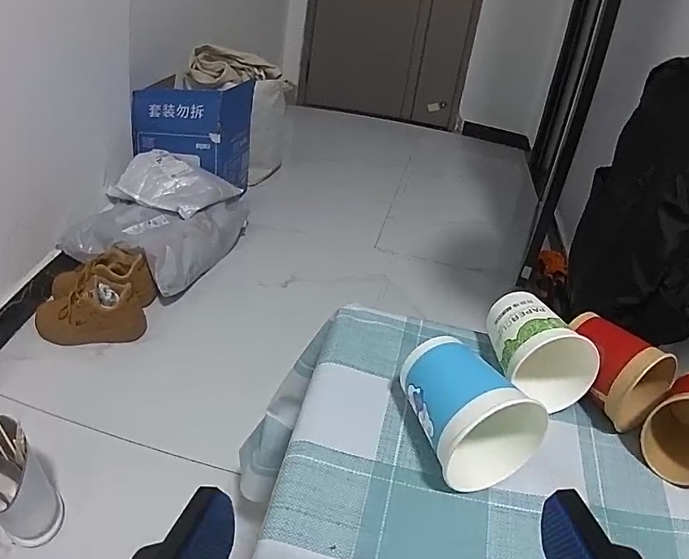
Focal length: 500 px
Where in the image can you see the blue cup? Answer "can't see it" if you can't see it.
(473, 416)

